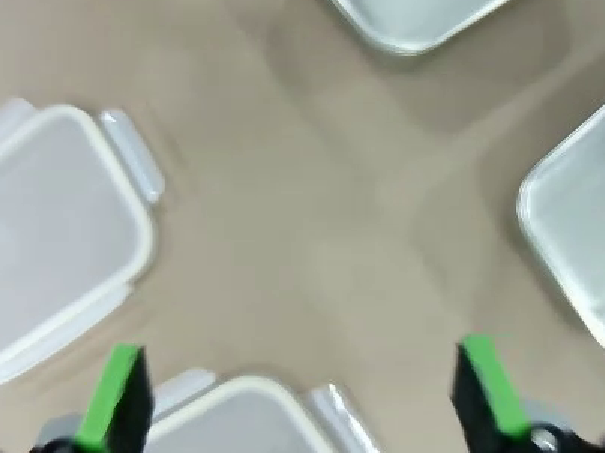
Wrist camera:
The image puts the bench at column 273, row 209 at a depth of 0.328m.
From the lens, the surface at column 424, row 24 is about 0.327m away.
The surface at column 56, row 341 has a depth from the camera of 0.329m.
The distance between the camera and the surface at column 338, row 219 comes out to 0.326m.
From the lens, the surface at column 273, row 212 is about 0.328m away.
The surface at column 170, row 21 has a depth from the camera of 0.338m.
The range from the camera to the surface at column 419, row 114 is 0.327m.
